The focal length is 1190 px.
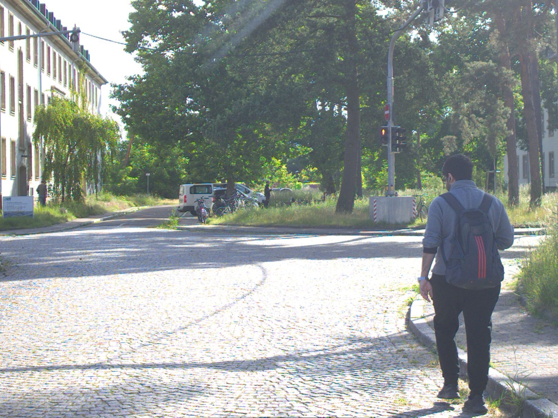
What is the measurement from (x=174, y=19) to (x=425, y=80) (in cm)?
2198

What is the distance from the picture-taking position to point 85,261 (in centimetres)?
2471

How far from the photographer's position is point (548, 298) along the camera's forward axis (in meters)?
13.0

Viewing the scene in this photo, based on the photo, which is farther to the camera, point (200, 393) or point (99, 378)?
point (99, 378)

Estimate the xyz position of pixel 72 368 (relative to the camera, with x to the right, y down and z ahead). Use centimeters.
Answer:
(-176, 135, 1018)

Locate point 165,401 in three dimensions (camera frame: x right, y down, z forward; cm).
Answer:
(-81, 138, 859)

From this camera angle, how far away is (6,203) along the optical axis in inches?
2363

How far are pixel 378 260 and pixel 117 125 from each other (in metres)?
48.4

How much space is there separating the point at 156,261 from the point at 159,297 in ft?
26.3

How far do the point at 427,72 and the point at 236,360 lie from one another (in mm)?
33868

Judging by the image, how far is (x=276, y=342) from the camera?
1182 cm

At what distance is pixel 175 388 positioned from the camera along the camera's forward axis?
357 inches

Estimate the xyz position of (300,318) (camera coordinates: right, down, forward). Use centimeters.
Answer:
(25, 129, 1422)

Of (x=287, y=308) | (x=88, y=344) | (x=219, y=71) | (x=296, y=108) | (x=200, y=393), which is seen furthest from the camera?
(x=219, y=71)

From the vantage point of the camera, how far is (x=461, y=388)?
821 centimetres

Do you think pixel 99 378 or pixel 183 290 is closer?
pixel 99 378

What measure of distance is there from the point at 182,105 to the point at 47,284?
138 ft

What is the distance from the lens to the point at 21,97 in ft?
212

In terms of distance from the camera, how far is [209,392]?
8926 millimetres

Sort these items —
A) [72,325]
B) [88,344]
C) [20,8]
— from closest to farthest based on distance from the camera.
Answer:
[88,344], [72,325], [20,8]

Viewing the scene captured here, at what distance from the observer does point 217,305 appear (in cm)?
1526

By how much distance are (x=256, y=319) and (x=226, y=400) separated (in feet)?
16.9

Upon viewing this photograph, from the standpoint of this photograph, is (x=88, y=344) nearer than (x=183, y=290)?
Yes
